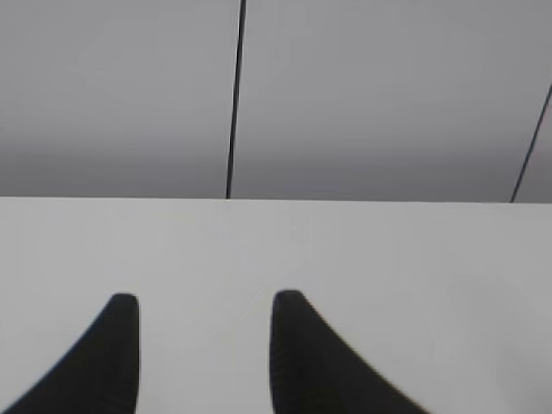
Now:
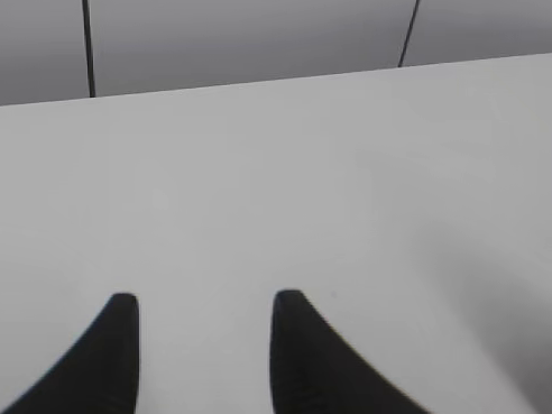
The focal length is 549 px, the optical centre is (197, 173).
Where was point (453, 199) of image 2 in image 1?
out of view
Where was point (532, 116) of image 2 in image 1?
out of view
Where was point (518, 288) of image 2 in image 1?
out of view
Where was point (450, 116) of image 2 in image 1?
out of view
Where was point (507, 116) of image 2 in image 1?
out of view
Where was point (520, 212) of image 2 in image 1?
out of view
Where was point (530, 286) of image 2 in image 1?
out of view
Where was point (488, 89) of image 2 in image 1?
out of view
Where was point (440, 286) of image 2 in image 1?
out of view
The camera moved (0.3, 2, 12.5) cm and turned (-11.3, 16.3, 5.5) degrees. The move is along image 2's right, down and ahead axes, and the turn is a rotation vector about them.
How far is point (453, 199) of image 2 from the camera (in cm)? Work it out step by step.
In image 1: out of view, so can't triangulate
Depth by eye ~ 41.4 cm
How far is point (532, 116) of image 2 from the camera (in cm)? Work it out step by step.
In image 1: out of view, so can't triangulate
Depth by eye ~ 53.6 cm
